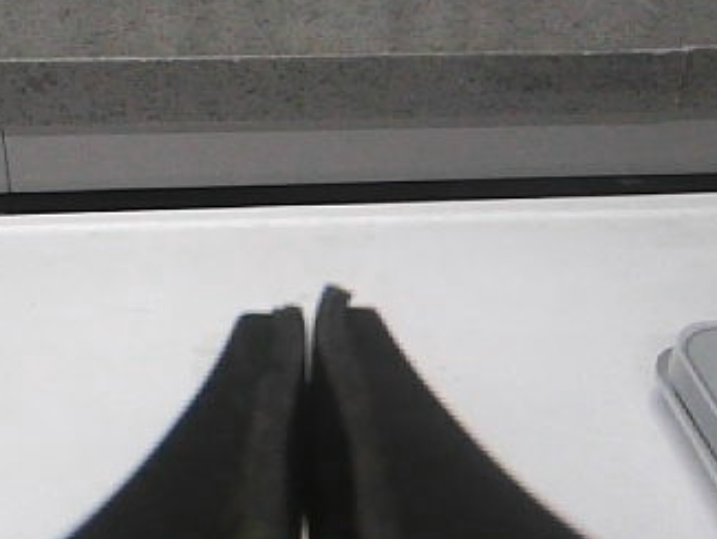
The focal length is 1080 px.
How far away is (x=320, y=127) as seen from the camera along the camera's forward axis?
59.1 centimetres

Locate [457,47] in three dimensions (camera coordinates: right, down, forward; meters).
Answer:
(0.054, -0.119, 0.575)

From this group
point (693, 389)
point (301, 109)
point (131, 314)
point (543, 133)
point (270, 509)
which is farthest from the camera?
point (543, 133)

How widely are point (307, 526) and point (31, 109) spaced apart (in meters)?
0.49

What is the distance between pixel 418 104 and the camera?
0.59m

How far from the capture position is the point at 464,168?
627 millimetres

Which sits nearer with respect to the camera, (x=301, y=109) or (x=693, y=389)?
(x=693, y=389)

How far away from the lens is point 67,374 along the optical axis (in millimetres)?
496

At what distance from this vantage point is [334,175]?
0.62m

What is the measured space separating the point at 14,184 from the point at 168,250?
0.323ft

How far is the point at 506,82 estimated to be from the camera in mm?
585

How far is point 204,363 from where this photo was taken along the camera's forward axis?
1.666 feet

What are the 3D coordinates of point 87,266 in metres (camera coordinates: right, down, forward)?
(-0.141, -0.002, 0.561)

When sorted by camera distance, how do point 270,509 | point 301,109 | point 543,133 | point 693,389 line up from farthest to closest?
point 543,133, point 301,109, point 693,389, point 270,509

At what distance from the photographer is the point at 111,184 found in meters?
0.60

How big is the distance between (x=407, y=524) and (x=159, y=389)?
42.6 cm

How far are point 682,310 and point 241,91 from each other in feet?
0.83

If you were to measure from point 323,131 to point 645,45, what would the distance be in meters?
0.18

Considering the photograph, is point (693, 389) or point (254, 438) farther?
point (693, 389)

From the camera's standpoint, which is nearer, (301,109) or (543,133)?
(301,109)

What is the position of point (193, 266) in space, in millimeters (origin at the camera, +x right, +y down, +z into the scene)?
(-87, -2, 567)

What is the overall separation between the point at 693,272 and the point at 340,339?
50.9 cm

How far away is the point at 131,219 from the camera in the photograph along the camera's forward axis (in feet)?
1.96
